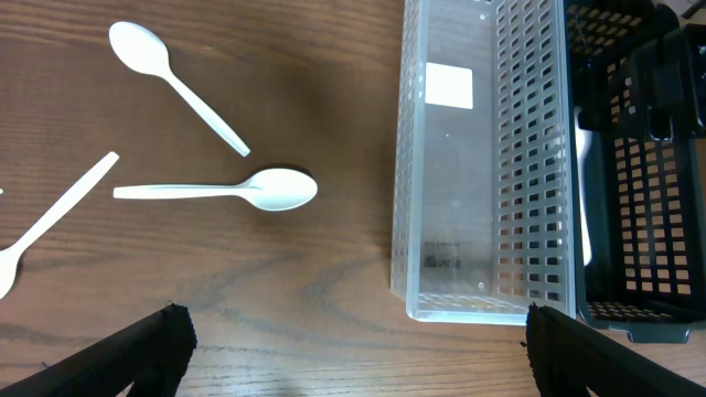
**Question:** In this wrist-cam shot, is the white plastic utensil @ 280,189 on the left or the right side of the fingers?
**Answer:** left

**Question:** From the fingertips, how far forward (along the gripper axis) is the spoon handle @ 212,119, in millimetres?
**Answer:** about 246 millimeters

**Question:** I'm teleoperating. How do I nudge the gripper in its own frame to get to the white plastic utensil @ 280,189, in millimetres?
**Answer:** 66 millimeters left, 59 millimeters down, 215 millimeters forward

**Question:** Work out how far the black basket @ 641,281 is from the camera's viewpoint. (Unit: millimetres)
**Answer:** about 336 millimeters

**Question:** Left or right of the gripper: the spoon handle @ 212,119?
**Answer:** left

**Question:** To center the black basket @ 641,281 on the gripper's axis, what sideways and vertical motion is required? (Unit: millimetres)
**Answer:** 271 millimeters right, 146 millimeters down

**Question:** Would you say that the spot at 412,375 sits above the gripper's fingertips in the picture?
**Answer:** no

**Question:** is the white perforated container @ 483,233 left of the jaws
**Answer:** no

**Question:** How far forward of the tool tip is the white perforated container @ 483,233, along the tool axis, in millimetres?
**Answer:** about 231 millimeters

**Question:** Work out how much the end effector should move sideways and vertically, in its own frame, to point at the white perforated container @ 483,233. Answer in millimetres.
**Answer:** 126 millimeters right, 113 millimeters down

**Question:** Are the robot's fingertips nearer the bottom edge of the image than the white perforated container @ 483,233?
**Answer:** yes

